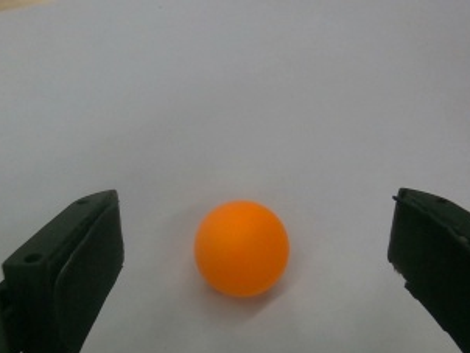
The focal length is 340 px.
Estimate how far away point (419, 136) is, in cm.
21.8
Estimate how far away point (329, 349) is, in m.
0.145
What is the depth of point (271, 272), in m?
0.133
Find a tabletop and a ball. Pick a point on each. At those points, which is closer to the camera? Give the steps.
Tabletop: at (327, 94), depth ≈ 23.0 cm
Ball: at (242, 249), depth ≈ 13.0 cm
Depths: 13.0 < 23.0
Answer: ball
